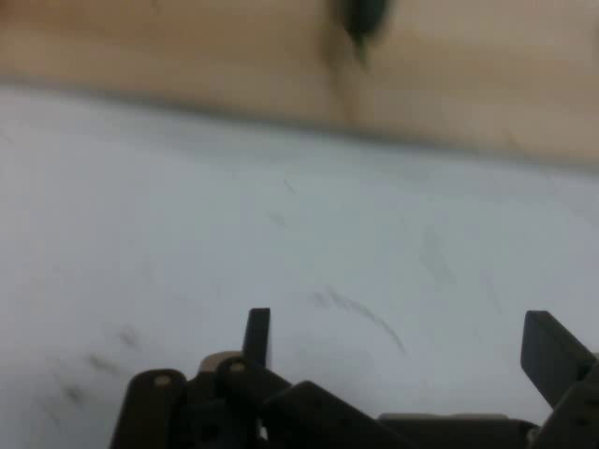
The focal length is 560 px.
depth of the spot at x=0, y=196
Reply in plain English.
The spot at x=0, y=196 lies at roughly 0.283 m from the camera.
